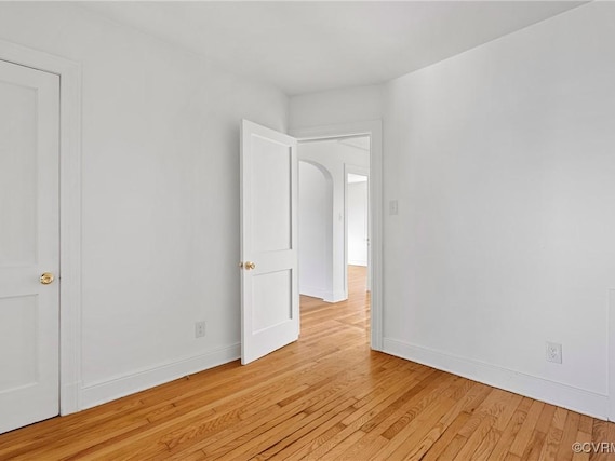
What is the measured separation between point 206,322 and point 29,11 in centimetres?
238

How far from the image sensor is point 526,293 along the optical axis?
8.52ft

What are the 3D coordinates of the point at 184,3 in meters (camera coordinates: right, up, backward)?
(-0.76, 1.40, -2.23)

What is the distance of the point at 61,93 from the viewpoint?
2.18m

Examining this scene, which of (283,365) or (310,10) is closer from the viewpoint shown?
(310,10)

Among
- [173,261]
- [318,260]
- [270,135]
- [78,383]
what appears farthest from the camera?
[318,260]

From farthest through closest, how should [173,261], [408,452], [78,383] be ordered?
[173,261]
[78,383]
[408,452]

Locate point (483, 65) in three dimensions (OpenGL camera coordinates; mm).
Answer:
(1314, 1237, -2786)

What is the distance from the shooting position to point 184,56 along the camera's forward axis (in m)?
2.82

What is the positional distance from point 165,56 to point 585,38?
9.21 ft

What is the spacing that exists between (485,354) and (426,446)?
1117mm

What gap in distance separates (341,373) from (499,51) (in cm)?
268

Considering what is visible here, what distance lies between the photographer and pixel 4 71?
1.98m

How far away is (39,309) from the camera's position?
2.12 metres

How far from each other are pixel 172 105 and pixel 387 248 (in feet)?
7.25

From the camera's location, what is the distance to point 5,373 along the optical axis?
200cm

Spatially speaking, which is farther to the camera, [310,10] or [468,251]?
[468,251]

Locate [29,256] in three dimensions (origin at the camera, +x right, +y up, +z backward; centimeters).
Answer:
(-163, -15, -209)

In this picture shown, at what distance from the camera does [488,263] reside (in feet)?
9.15

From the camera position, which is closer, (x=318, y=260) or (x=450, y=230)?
(x=450, y=230)

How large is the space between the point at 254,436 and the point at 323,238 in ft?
13.1

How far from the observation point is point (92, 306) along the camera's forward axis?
7.64ft

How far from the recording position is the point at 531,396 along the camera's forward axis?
2.53m
